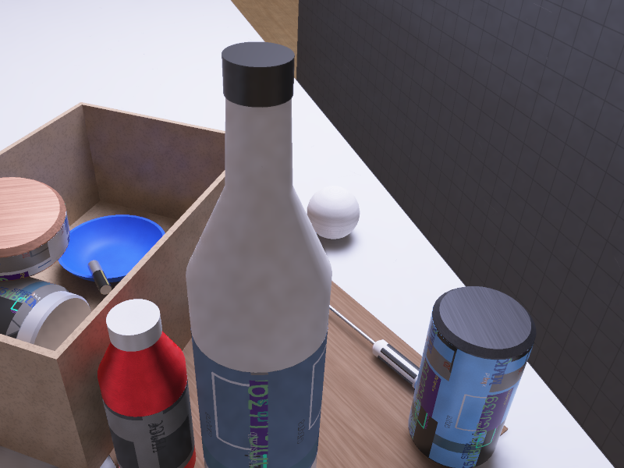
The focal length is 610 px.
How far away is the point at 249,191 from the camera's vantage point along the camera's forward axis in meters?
0.272

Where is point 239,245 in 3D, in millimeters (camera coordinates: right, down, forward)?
(-33, 5, 281)

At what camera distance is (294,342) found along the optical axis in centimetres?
30.4

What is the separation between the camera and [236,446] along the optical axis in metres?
0.348

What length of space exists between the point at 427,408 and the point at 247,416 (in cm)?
14.7

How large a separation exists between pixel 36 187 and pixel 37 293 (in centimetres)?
8.7

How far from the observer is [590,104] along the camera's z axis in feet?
2.601

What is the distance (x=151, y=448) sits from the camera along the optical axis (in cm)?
38.3

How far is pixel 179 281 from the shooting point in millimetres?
482

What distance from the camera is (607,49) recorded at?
2.468 ft

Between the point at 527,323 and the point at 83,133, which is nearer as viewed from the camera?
the point at 527,323

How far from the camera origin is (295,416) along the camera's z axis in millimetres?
340

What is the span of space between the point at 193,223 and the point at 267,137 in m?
0.239

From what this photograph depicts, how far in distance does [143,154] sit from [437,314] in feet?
1.232

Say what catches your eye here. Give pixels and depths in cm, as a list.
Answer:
- bottle [146,391]: 35.6 cm
- can [469,374]: 38.0 cm
- ball [333,212]: 62.4 cm
- bowl [110,245]: 62.1 cm

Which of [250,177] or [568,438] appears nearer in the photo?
[250,177]

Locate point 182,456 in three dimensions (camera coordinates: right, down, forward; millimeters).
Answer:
(-86, 148, 406)
